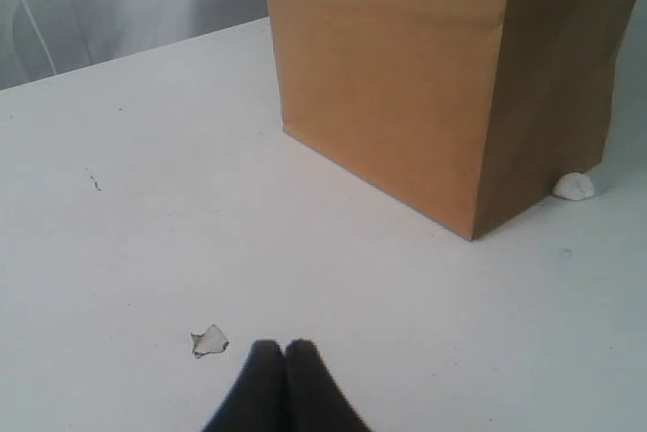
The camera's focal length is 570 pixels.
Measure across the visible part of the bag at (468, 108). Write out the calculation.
Actual span ≈ 23.7 cm
Endpoints: (281, 108), (611, 108)
Apparent span = 611 - 281 = 330 px
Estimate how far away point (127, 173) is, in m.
0.484
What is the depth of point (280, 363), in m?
0.104
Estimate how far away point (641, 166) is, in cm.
41.0
